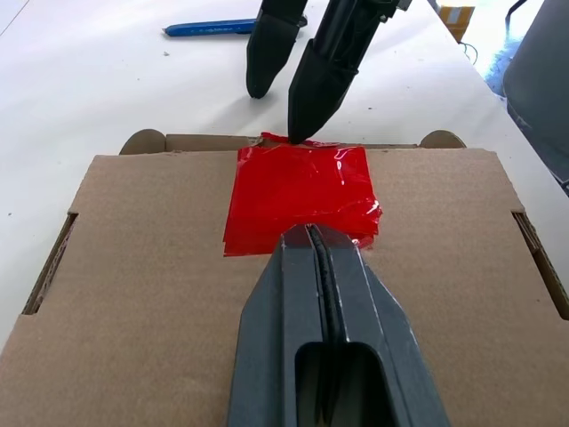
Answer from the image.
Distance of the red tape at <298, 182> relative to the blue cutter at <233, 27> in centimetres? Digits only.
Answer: 27.0
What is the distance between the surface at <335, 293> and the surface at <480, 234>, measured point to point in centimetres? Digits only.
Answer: 7.0
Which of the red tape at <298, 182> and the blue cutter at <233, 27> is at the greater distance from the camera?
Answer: blue cutter
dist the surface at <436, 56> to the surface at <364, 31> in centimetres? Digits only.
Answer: 21.3
